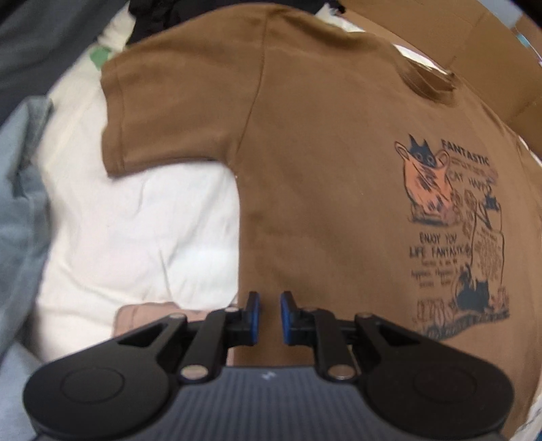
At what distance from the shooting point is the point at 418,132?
0.753 ft

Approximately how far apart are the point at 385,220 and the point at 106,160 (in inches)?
12.03

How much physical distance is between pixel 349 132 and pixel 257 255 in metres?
0.148

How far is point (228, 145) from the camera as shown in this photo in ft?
0.723

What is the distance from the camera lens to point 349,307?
7.81 inches

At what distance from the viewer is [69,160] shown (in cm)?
26.3

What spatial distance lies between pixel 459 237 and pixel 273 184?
0.206 meters

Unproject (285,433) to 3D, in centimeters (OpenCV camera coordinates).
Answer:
(0.3, 3.8, 4.1)

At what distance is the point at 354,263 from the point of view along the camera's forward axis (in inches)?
8.07

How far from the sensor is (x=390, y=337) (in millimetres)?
79

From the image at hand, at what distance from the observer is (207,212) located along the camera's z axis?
0.739 ft

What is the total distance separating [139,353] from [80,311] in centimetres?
21.6

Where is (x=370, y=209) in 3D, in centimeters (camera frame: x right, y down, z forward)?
(9.1, -3.0, 21.1)

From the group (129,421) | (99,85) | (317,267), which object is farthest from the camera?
(99,85)

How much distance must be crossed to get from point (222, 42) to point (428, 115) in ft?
0.859

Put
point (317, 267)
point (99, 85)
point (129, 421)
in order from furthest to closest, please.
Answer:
1. point (99, 85)
2. point (317, 267)
3. point (129, 421)

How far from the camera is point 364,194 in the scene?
0.213 metres

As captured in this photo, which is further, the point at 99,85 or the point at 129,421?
the point at 99,85

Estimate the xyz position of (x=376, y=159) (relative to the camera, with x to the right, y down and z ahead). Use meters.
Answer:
(0.103, -0.081, 0.219)

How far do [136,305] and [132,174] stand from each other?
0.141 m

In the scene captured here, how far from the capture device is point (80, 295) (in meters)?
0.208

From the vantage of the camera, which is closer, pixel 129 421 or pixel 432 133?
pixel 129 421
